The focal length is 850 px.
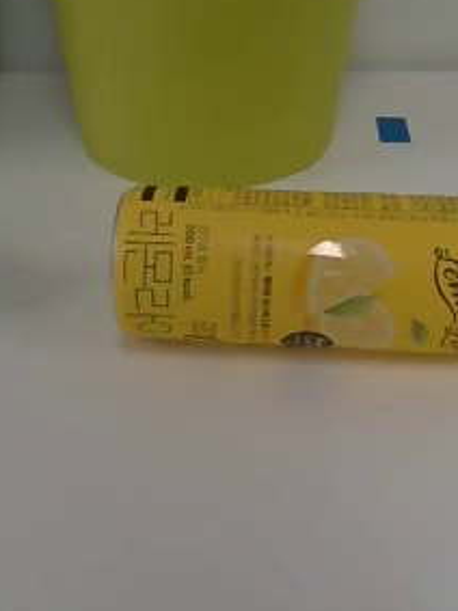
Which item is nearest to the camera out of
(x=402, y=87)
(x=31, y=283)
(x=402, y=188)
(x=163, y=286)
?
(x=163, y=286)

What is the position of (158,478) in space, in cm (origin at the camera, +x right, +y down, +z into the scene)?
(-2.5, 6.2, 30.3)

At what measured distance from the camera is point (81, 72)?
1.535 ft

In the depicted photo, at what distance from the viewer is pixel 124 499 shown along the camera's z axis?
294 mm

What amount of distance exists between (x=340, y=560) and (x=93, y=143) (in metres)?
0.306

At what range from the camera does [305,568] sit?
0.273 m

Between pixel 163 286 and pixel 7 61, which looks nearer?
pixel 163 286

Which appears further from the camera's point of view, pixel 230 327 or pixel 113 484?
pixel 230 327

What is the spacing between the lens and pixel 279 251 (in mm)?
325

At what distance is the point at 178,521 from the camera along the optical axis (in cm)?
28.8

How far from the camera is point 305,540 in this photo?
282 mm

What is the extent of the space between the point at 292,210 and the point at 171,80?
141 mm

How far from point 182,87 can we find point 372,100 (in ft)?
0.608

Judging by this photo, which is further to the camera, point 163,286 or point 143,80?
point 143,80

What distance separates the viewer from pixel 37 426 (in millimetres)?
324

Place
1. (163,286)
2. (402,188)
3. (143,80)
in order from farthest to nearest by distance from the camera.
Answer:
(402,188), (143,80), (163,286)

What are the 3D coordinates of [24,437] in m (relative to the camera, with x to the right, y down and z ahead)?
(-0.078, 0.051, 0.319)

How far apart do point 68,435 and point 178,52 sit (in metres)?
0.209

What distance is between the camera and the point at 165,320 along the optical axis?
13.32 inches

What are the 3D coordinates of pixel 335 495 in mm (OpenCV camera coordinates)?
(37, 67, 298)

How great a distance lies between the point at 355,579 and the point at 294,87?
27.6cm

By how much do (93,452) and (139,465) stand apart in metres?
0.019

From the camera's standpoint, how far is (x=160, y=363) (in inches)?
13.99
